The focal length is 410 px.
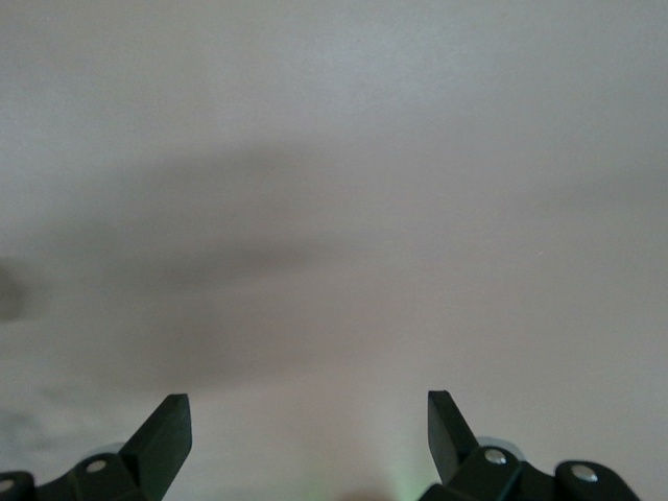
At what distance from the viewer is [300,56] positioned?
1.366 ft

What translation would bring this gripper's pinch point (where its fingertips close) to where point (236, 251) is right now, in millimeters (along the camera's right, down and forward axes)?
(-109, -61, 321)

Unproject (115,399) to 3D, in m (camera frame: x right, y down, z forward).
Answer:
(-0.302, 0.201, 0.548)

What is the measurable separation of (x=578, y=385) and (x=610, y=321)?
10.7 cm

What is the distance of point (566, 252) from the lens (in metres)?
0.509

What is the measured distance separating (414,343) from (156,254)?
349mm

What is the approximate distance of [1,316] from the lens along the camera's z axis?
1.630ft

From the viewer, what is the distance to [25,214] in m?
0.456

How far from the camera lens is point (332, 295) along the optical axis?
0.512 metres

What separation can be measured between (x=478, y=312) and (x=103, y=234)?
0.475 m

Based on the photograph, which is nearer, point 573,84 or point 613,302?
point 573,84

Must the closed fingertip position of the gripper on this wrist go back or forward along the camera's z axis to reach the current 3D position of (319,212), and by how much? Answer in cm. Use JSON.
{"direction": "forward", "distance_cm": 31.1}

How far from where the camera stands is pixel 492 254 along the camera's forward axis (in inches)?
19.86

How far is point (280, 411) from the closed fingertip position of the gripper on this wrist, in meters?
0.444

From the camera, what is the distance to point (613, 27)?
0.422 m

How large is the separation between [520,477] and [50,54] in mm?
518

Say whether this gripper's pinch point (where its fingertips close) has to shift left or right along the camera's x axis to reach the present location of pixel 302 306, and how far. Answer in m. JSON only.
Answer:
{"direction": "left", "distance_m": 0.033}

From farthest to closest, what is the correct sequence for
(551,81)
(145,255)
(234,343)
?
(234,343)
(145,255)
(551,81)

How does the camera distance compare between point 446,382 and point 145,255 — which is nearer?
point 145,255

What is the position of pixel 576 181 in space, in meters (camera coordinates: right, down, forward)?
(0.286, -0.085, 0.478)

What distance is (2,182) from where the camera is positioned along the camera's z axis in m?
0.442

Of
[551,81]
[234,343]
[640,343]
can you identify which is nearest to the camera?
[551,81]

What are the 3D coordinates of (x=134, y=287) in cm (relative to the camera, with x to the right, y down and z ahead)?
(-24.9, 4.3, 49.4)

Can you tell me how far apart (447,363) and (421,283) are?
0.432ft

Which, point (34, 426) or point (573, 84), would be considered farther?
point (34, 426)

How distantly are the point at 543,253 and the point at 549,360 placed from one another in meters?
0.167

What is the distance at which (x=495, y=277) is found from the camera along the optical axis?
20.31 inches
